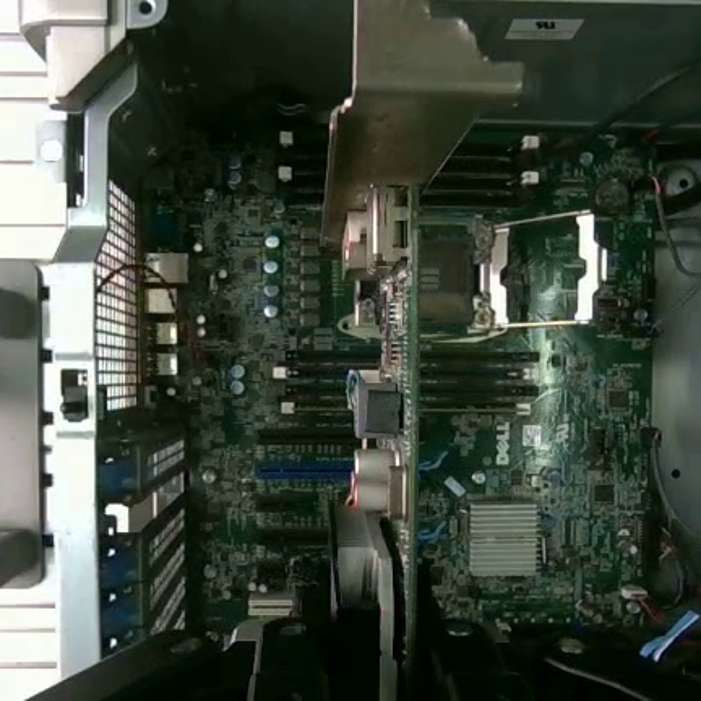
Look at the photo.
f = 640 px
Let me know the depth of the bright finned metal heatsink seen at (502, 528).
39cm
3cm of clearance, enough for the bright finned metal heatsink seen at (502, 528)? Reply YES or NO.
NO
